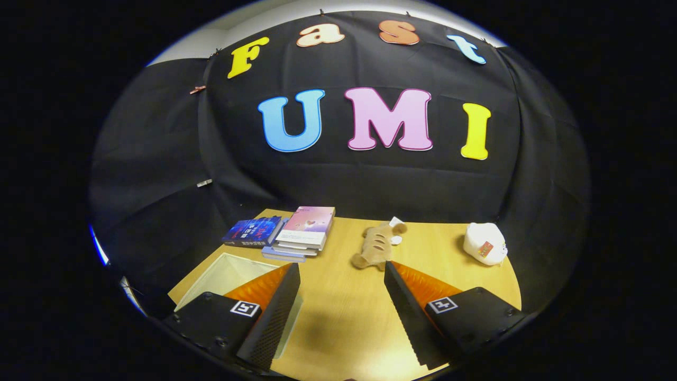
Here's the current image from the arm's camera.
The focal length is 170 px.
What's the 3D distance the white plush seen at (484,243) to the white storage box seen at (225,275) in cm? Use a full sentence.
Between the white plush seen at (484,243) and the white storage box seen at (225,275), the distance is 73.3 centimeters.
In this image, which is closer: the white plush seen at (484,243) or pixel (430,187)? Use a full sentence.
In the depth comparison of the white plush seen at (484,243) and pixel (430,187), the closer one is the white plush seen at (484,243).
i need the depth for the white storage box seen at (225,275)
Measure in cm. Use a full sentence.
Along the camera's viewing axis, the white storage box seen at (225,275) is 33.1 centimeters out.
What's the depth of pixel (281,159) in this frame in cm? Use a full sentence.
From the viewpoint of this photo, pixel (281,159) is 79.8 centimeters away.
What is the true 3D distance from the brown plush toy seen at (378,243) to the wooden table seen at (343,318) in cm? Reply in plain English.
Straight-line distance, the brown plush toy seen at (378,243) to the wooden table seen at (343,318): 27.9 centimeters.
Tell which is farther away: the brown plush toy seen at (378,243) or pixel (240,96). Use a full sentence.
Of the brown plush toy seen at (378,243) and pixel (240,96), the one sitting further away is pixel (240,96).
I'd like to know how much farther pixel (424,133) is than pixel (338,327) from where the camera is. Measure in cm. Use a full sentence.
Subtracting the depth of pixel (338,327) from that of pixel (424,133) gives 31.2 centimeters.
Okay, the wooden table seen at (343,318) versus pixel (390,217): which one's closer to the camera? Use a full sentence.
Comparing how far the wooden table seen at (343,318) and pixel (390,217) are from the camera, the nearer is the wooden table seen at (343,318).
